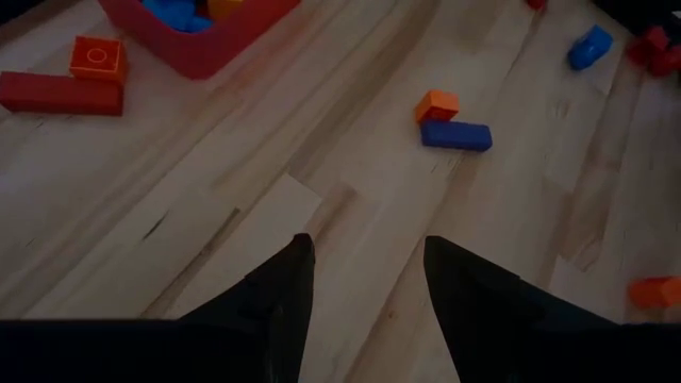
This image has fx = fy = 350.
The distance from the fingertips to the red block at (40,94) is 29.1 cm.
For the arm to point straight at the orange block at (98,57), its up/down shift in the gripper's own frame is 6.5 cm up.
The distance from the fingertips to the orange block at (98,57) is 28.8 cm.
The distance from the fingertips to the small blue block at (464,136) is 27.9 cm.
